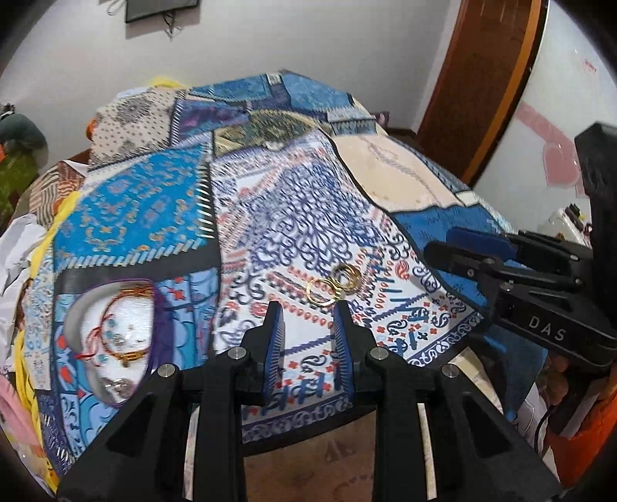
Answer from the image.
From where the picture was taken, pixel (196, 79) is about 98 cm away.
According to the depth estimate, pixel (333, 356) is 12 cm from the camera.
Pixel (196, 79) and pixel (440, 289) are 149 cm apart.
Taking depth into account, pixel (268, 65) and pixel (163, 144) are 111 cm apart.
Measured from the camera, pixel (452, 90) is 135 cm away.
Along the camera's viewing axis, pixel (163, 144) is 41 cm out.
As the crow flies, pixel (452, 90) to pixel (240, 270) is 215 cm.
